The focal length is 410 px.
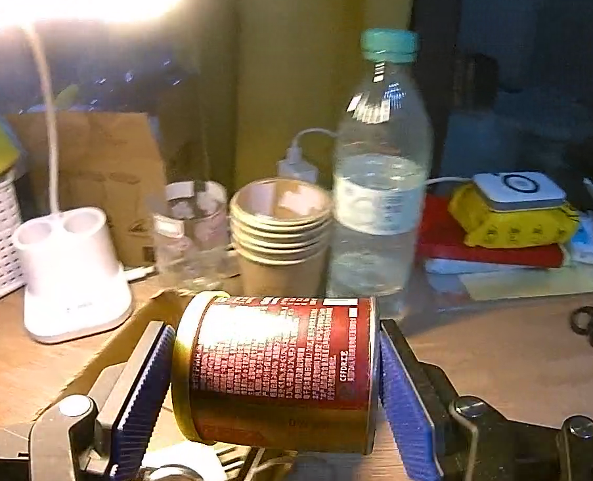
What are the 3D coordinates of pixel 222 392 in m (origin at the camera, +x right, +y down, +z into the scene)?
(-0.020, 0.043, 0.106)

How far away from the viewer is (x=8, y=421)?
222 millimetres

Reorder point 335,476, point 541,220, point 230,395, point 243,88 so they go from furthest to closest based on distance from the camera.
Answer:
1. point 243,88
2. point 541,220
3. point 335,476
4. point 230,395

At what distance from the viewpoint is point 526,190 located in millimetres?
359

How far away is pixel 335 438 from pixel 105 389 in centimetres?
6.3

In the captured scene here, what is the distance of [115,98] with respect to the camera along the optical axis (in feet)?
1.014

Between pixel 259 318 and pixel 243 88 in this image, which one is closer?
pixel 259 318

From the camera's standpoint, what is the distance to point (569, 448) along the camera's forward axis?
0.199 feet

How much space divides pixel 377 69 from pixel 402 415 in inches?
7.87

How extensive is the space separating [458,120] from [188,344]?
1.691 feet

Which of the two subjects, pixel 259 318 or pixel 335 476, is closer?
pixel 259 318

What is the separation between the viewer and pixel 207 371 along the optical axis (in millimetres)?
108

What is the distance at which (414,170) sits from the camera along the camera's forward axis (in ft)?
0.804

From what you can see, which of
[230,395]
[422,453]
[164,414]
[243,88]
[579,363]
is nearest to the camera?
[422,453]

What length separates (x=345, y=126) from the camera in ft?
0.807

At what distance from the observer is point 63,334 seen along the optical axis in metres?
0.292

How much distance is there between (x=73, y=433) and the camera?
66 mm

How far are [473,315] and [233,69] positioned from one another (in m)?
0.345

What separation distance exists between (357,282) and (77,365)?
0.757 feet

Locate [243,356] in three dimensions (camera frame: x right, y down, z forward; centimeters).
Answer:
(-1.4, 3.2, 10.9)

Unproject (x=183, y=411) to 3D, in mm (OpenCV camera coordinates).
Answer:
(-33, 51, 109)

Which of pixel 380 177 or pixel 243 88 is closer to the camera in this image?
pixel 380 177

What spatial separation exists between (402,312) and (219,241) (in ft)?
0.575
